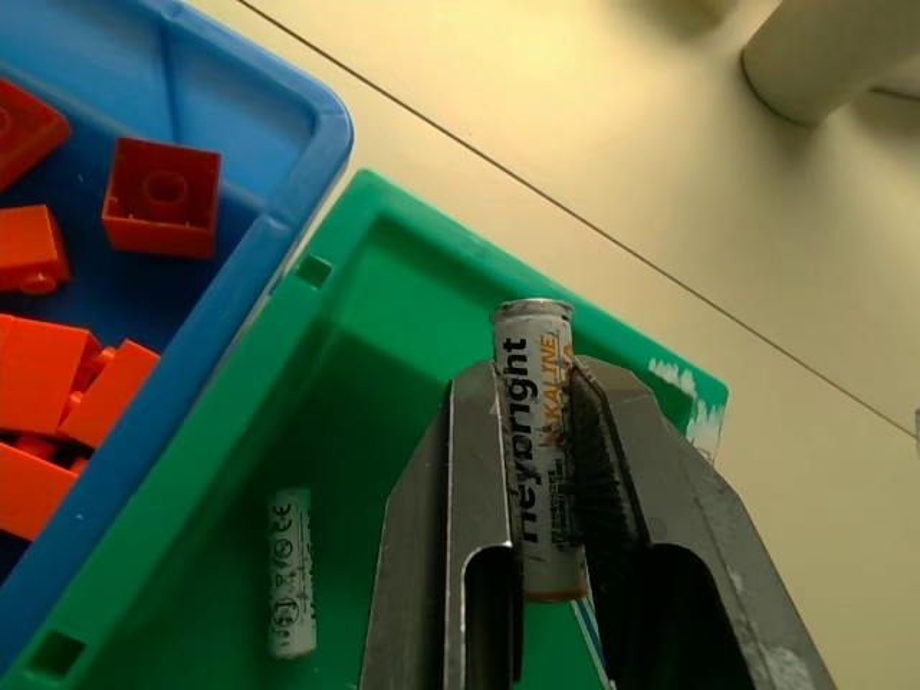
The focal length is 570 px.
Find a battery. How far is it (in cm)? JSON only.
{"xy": [532, 331], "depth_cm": 9.1}
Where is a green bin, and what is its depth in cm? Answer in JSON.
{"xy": [324, 398], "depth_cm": 19.3}
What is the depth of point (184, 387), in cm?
12.7
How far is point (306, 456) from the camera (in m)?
0.186
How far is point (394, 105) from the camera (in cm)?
25.2
